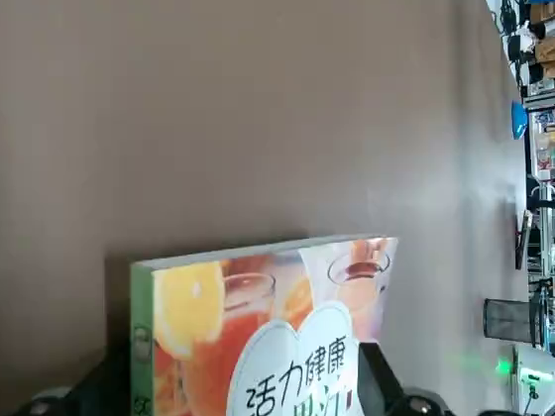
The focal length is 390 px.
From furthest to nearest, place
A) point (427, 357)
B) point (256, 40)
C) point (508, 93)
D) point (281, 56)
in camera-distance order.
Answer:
point (508, 93)
point (427, 357)
point (281, 56)
point (256, 40)

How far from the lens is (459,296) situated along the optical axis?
0.601 m

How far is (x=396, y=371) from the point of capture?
374 mm

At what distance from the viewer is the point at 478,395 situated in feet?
2.317

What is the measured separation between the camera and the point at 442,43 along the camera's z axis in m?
0.577

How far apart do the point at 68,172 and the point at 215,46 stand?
10.1cm

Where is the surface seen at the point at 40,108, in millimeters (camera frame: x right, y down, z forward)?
(-78, -33, 125)

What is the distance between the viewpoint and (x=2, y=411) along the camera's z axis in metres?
0.110

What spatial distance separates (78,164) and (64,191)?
11 millimetres

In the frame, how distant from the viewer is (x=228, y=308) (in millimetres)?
147

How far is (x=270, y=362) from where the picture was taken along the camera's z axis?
0.554 feet

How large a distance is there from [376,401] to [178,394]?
6.7 centimetres

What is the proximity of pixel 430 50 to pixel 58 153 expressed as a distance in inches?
20.29

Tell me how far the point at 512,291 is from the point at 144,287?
1373 millimetres

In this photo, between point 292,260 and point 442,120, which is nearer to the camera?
point 292,260

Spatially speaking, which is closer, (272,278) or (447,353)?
(272,278)

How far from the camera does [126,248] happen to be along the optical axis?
0.147 m

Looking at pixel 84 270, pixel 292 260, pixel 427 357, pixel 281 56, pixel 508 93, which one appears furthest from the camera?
pixel 508 93

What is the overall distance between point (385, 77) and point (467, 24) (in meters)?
0.493

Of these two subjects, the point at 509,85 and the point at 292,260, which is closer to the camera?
the point at 292,260

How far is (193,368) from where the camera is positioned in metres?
0.135

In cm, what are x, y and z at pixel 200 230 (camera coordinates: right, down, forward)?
(-3.6, 1.1, 17.9)

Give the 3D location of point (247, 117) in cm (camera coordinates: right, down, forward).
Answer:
(-1.6, -4.9, 21.0)
